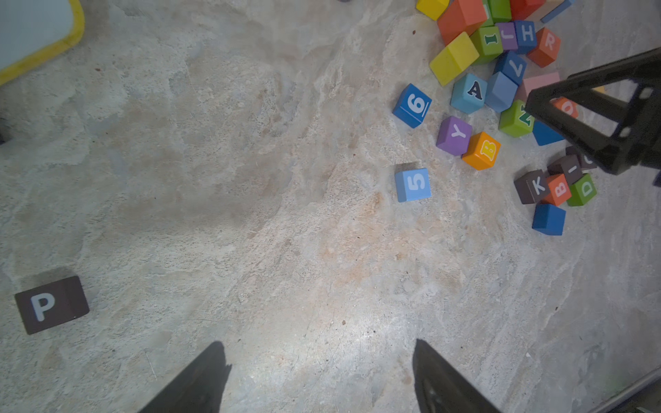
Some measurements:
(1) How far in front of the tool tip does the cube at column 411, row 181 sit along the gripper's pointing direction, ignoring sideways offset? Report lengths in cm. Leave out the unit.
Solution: 16.3
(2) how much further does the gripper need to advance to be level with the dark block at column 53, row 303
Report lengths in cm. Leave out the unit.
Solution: 5.9
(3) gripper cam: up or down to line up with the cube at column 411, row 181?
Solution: up
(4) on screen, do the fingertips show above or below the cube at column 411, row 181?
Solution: below
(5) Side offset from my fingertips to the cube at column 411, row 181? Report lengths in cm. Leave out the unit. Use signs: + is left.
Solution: -9.2
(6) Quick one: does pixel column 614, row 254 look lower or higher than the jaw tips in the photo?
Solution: higher
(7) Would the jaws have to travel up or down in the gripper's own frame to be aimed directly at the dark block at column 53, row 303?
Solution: down
